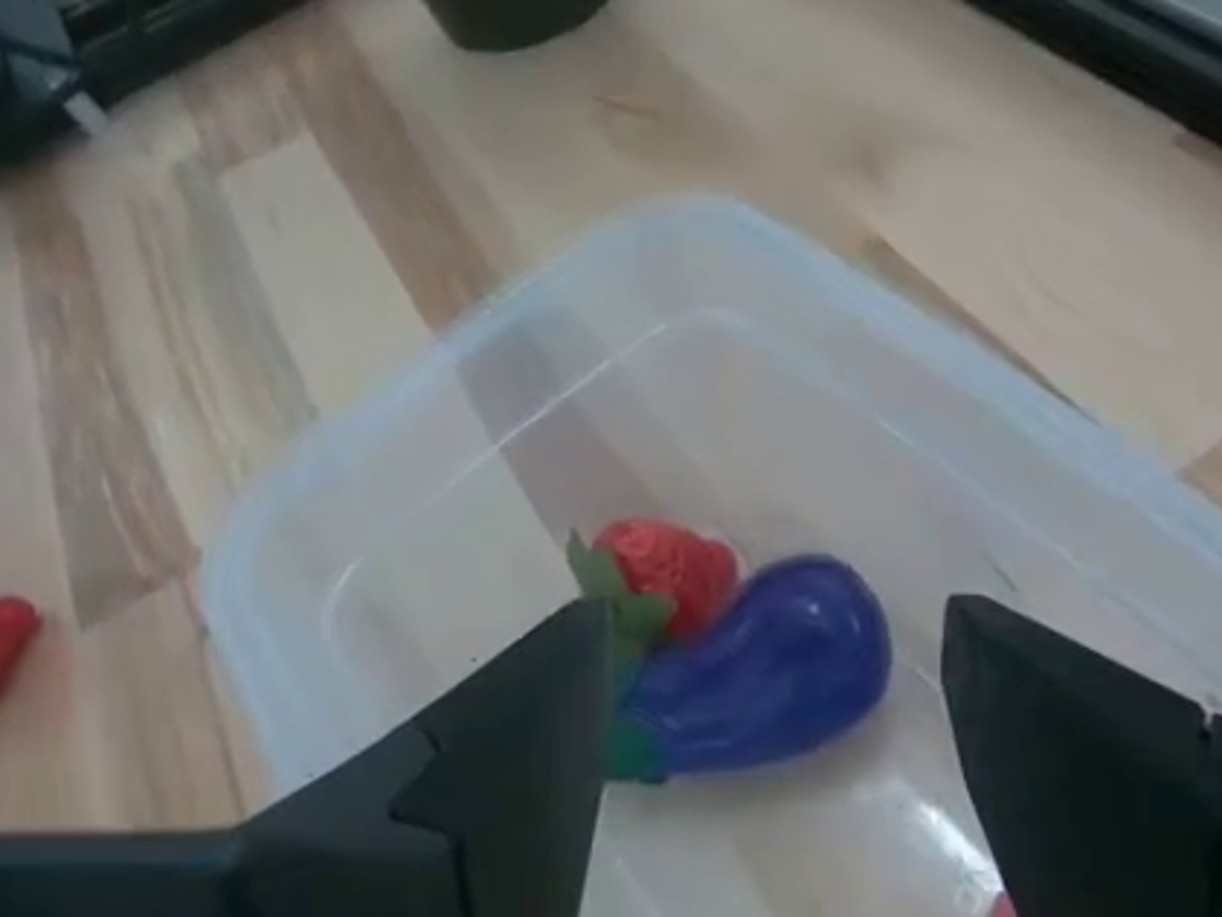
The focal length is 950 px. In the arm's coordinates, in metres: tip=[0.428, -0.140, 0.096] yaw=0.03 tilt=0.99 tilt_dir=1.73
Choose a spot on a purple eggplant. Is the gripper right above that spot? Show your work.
Purple eggplant: pixel (747, 697)
Spot straight below the gripper: (841, 852)
Error right in the image ~ -0.013 m
Error up in the image ~ 0.019 m
Image right, in the arm's axes = (cos(yaw), sin(yaw)) = (cos(0.03), sin(0.03)) = (1.000, 0.030)
Image up, in the arm's axes = (-sin(yaw), cos(yaw)) = (-0.030, 1.000)
Move = error right * image right + error up * image up = -0.013 * (1.000, 0.030) + 0.019 * (-0.030, 1.000) = (-0.014, 0.019) m
Target = tip + move = (0.428, -0.140) + (-0.014, 0.019) = (0.414, -0.121) m
Distance to move = sqrt((-0.014)**2 + 0.019**2) = 0.024 m
Lined up (within 0.02 m)? 0.024 >= 0.02, so no
